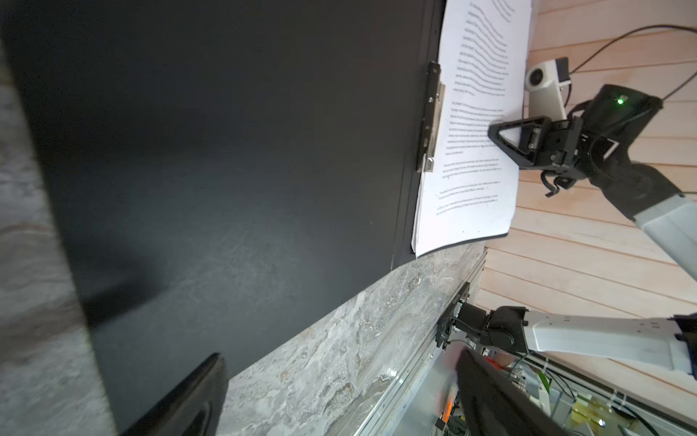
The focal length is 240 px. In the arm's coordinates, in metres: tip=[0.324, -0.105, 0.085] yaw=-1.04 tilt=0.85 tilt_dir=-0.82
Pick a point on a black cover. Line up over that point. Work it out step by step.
Black cover: pixel (223, 123)
Going straight down, the gripper lands at: (243, 293)
Offset right in the image ≈ -0.002 m
Offset up in the image ≈ 0.085 m
Image right, in the arm's axes = (cos(yaw), sin(yaw)) = (cos(-1.04), sin(-1.04)) = (0.506, -0.862)
Image up, in the arm's axes = (-sin(yaw), cos(yaw)) = (0.862, 0.506)
Move = offset right · image right + offset up · image up = -0.002 · (0.506, -0.862) + 0.085 · (0.862, 0.506) = (0.072, 0.045) m
Goal = tip + move = (0.324, -0.105) + (0.072, 0.045) = (0.396, -0.060) m
Distance to move = √(0.072² + 0.045²) = 0.085 m
Lined up to begin with (within 0.02 m)? 0.085 ≥ 0.02, so no
